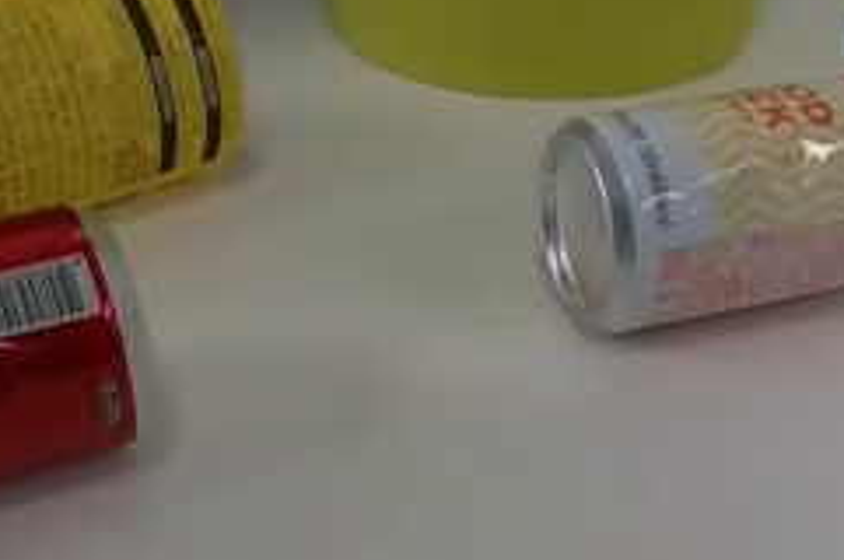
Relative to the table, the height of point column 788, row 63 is 0 mm.
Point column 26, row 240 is 53 mm above the table.
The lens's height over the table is 193 mm.
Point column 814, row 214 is 35 mm above the table.
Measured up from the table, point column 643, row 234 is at 38 mm.
